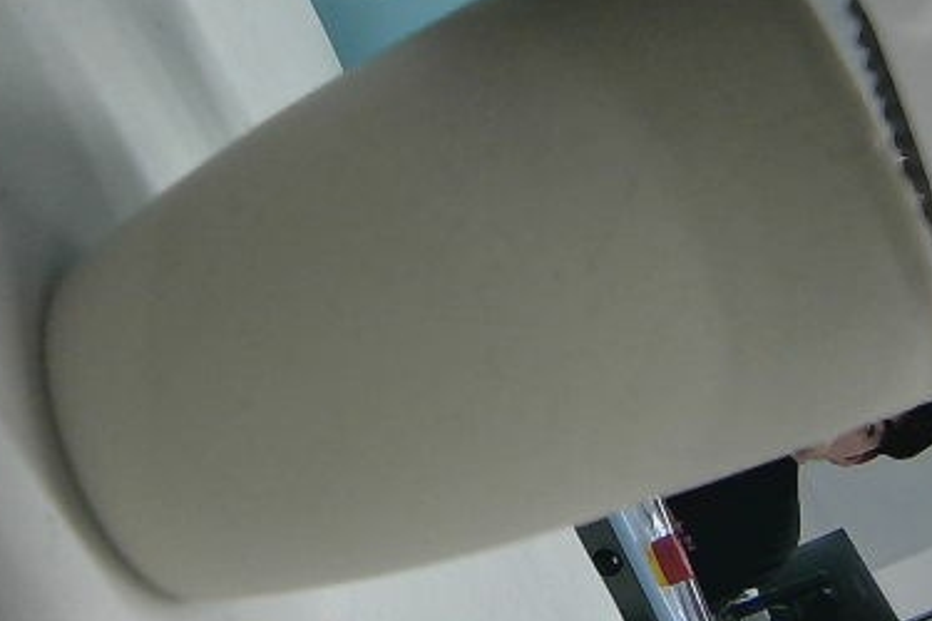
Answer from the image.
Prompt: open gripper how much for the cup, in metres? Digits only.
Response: 0.050

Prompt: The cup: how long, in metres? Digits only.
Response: 0.085

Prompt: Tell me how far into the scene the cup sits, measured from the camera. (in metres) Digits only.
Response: 0.102

